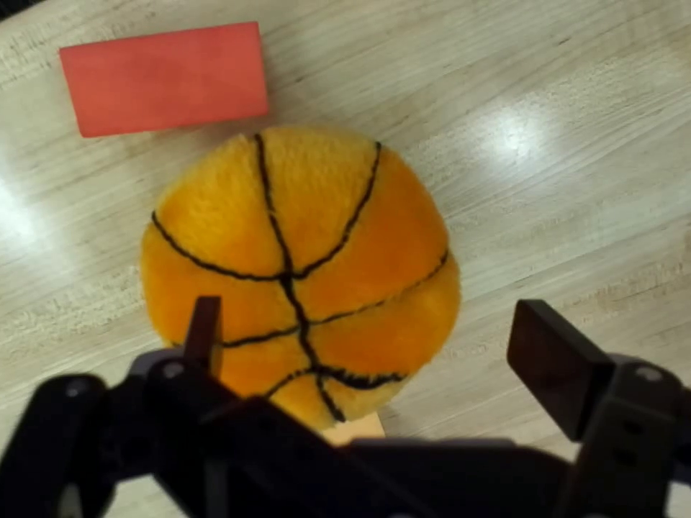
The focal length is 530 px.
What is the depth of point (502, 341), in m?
0.335
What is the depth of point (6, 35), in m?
0.239
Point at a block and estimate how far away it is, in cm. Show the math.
Pixel: (159, 81)
Opposite edges: (70, 93), (262, 67)
Apparent size = √((262 − 70)² + (93 − 67)²) = 194 px
Actual size ≈ 8.0 cm
Distance from the camera = focal length × actual size ÷ apparent size = 530 × 8.0 ÷ 194 = 21.9 cm
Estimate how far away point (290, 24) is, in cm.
24.7
